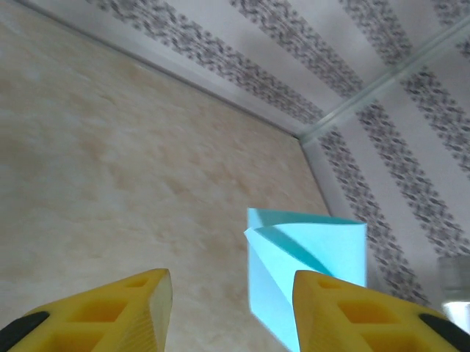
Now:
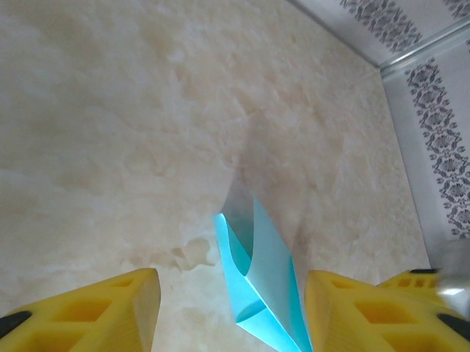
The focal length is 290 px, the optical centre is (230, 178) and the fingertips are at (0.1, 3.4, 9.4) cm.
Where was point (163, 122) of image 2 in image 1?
[98, 212]
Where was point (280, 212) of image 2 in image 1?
[210, 274]
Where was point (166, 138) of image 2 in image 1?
[101, 225]
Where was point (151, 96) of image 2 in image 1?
[87, 192]
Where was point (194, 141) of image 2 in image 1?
[127, 224]
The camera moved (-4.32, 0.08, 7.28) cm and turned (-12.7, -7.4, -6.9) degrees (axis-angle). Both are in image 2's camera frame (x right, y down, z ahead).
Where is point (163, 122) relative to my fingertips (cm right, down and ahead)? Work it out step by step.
Same point in image 1: (98, 212)
Lens distortion: small
With the camera's turn undone = (98, 212) rotated by (12.7, 7.4, 6.9) degrees = (141, 134)
Parallax in x = 141 - 163 = -22 px
Pixels from centre = 141 - 230 = -89 px
Depth = (focal length * move right - pixels from centre * move ahead) / parallax = (290 * (-4.32) - (-89) * 7.28) / (-22) = (-1252.8 - (-647.92)) / (-22) = -604.88 / (-22) = 27.5 cm
Right of the camera = (x - centre x) * depth / focal length = (163 - 230) * 27.5 / 290 = -6.4 cm
Down from the camera = (y - centre y) * depth / focal length = (122 - 178) * 27.5 / 290 = -5.3 cm
Offset = (right, down, depth) - fingertips = (-6.4, -5.3, 27.5) - (0.1, 3.4, 9.4) = (-6.5, -8.7, 18.1) cm
Between the fingers? no
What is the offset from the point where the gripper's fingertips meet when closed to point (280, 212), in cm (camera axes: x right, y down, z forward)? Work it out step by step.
Same point in image 1: (210, 274)
Lens distortion: small
With the camera's turn undone = (210, 274) rotated by (12.7, 7.4, 6.9) degrees = (241, 206)
Parallax in x = 241 - 280 = -39 px
Pixels from centre = 241 - 230 = 11 px
Depth = (focal length * move right - pixels from centre * move ahead) / parallax = (290 * (-4.32) - 11 * 7.28) / (-39) = (-1252.8 - 80.08) / (-39) = -1332.88 / (-39) = 34.2 cm
Right of the camera = (x - centre x) * depth / focal length = (280 - 230) * 34.2 / 290 = 5.9 cm
Down from the camera = (y - centre y) * depth / focal length = (212 - 178) * 34.2 / 290 = 4.0 cm
Offset = (right, down, depth) - fingertips = (5.9, 4.0, 34.2) - (0.1, 3.4, 9.4) = (5.8, 0.6, 24.8) cm
Between the fingers? no
